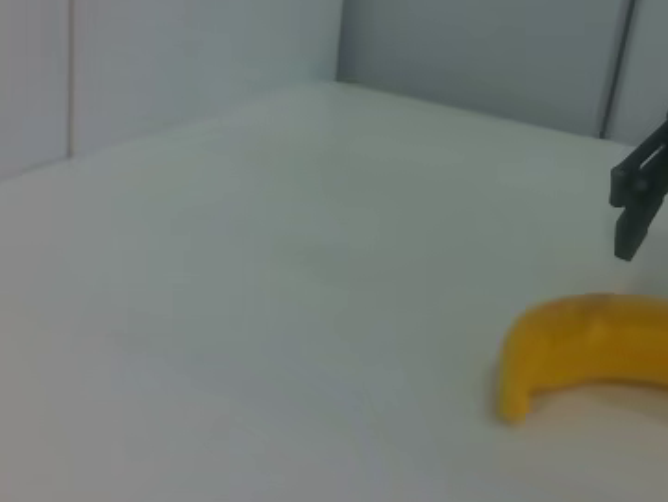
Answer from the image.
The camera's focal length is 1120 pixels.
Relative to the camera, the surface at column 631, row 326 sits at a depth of 521 mm.
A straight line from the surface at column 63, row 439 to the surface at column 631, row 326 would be 257 mm long.
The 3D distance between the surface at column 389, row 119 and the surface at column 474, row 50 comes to 163 mm.
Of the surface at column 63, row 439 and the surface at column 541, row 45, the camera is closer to the surface at column 63, row 439.
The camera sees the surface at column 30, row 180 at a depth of 728 mm.
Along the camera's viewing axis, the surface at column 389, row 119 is 983 mm out.
